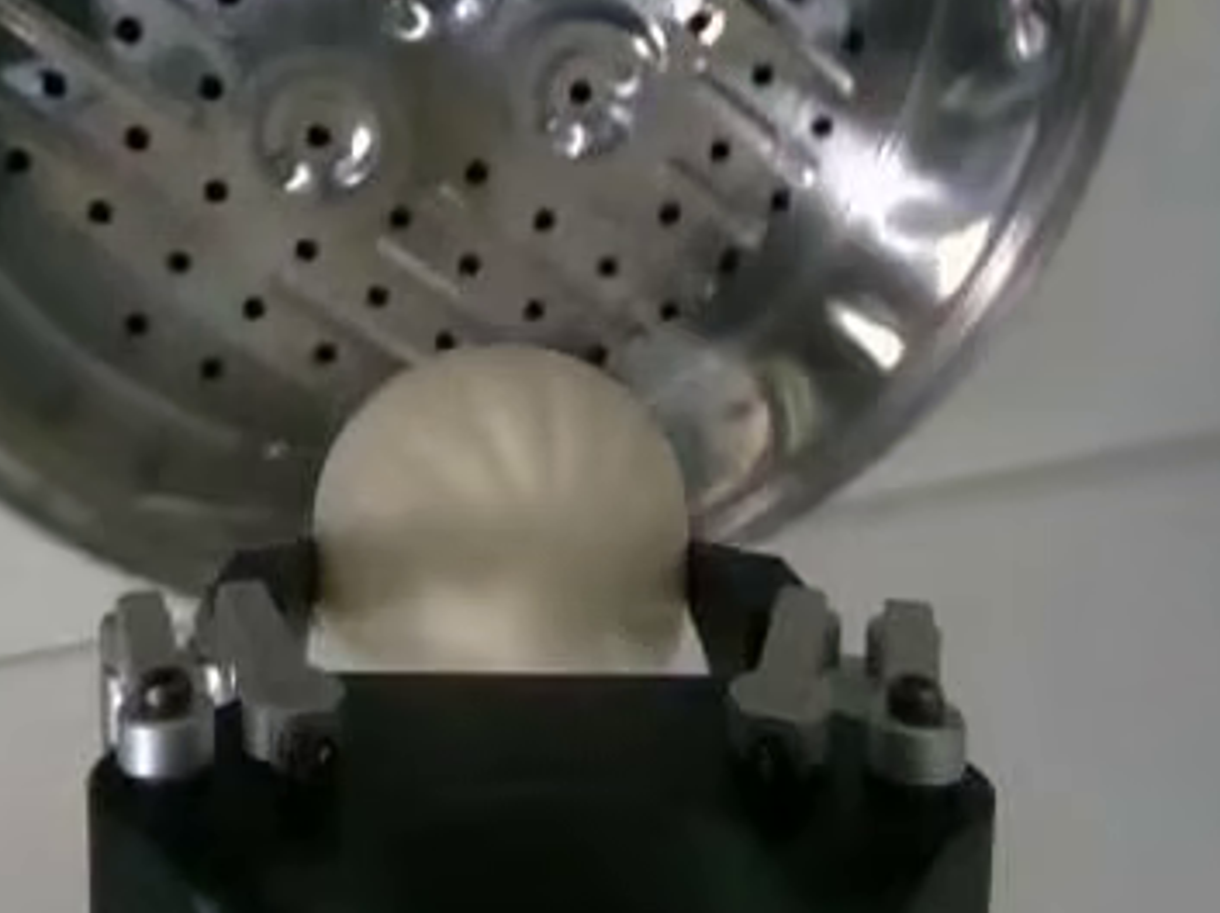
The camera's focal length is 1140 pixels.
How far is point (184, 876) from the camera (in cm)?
12.5
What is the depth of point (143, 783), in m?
0.144
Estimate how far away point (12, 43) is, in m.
0.290
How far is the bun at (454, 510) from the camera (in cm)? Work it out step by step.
Physical span ≈ 7.7 cm
Edge pixels: (312, 510), (689, 510)
Apparent span = 689 − 312 = 377 px
Depth = focal length × physical span ÷ apparent span = 1140 × 7.7 ÷ 377 = 23.3 cm
